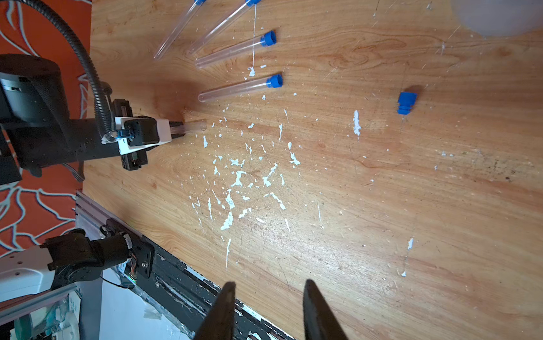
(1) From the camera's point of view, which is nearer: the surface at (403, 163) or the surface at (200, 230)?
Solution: surface at (403, 163)
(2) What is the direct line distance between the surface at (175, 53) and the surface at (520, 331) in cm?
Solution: 58.7
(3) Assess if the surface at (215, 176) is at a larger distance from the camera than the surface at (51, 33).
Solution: No.
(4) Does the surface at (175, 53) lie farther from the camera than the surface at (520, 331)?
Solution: Yes.
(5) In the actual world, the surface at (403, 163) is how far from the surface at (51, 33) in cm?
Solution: 85.4
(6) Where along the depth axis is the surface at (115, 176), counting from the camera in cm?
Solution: 54.7
